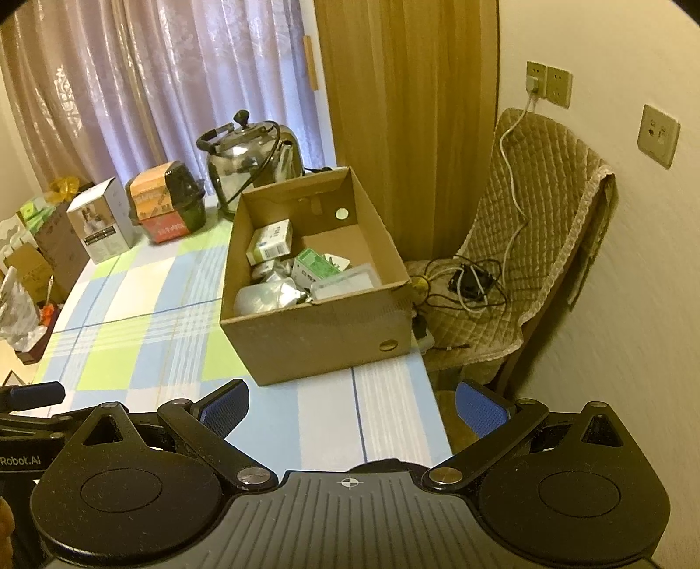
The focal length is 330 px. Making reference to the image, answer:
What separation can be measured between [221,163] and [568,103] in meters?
0.785

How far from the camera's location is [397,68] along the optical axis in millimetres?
688

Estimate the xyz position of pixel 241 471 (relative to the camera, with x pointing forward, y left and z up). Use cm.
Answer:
(5.8, 2.2, -3.4)

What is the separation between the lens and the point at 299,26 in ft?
3.650

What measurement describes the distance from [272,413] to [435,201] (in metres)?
0.864

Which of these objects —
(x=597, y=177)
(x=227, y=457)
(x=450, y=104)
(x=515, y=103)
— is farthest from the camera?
(x=450, y=104)

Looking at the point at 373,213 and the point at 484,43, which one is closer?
the point at 373,213

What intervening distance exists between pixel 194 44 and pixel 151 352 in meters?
1.534

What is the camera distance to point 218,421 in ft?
0.323

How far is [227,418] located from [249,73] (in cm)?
169.1

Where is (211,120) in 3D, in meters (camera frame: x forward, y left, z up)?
(1.415, 0.722, 0.960)

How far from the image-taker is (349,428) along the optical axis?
0.369 meters

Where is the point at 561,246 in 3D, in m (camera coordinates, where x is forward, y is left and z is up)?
(0.580, -0.447, 0.121)

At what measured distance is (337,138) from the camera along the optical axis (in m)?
0.817

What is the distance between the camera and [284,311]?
13.13 inches

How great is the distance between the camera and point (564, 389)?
746 mm

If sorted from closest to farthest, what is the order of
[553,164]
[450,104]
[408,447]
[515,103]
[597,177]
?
[408,447] < [597,177] < [553,164] < [515,103] < [450,104]

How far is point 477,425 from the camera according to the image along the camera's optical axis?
4.08 inches

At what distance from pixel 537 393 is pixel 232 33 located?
1.955 meters

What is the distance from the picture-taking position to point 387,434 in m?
0.357

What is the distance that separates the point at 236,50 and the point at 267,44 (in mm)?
151

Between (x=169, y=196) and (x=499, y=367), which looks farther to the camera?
(x=499, y=367)

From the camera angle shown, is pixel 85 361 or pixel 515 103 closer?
pixel 85 361
